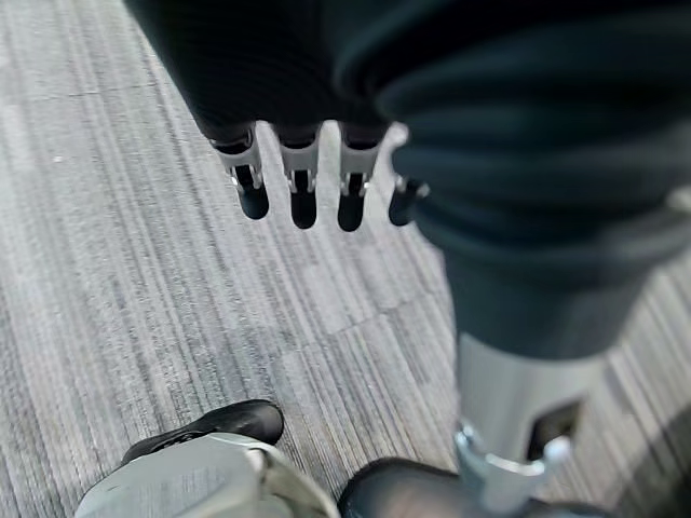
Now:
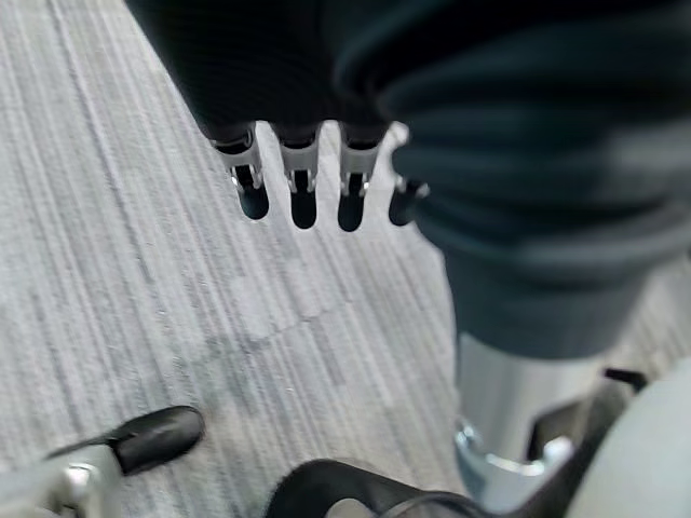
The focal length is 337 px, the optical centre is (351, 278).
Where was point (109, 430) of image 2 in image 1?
[189, 422]
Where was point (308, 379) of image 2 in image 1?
[388, 375]
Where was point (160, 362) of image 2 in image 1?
[237, 352]
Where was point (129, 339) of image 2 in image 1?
[206, 328]
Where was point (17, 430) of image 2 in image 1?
[98, 421]
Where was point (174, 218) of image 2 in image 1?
hidden
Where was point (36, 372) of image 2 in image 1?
[117, 362]
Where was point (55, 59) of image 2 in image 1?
[129, 45]
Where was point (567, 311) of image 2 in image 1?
on the gripper
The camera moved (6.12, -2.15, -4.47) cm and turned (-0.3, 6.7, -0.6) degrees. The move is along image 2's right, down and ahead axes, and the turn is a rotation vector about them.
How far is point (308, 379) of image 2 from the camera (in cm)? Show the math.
In image 1: (388, 375)
Lens distortion: small
With the camera's turn undone = (388, 375) rotated by (0.3, -6.7, 0.6) degrees = (347, 373)
Shift in x = 347 - 308 = 39 px
Pixels from centre = 347 - 351 = -4 px
Depth = (focal length × move right - pixels from centre × move ahead) / shift = (337 × 6.12 - (-4) × (-4.47)) / 39 = (2062.44 - 17.88) / 39 = 2044.56 / 39 = 52.4 cm
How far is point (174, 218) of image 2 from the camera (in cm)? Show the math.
In image 1: hidden, so can't triangulate
Depth ≈ 49.9 cm
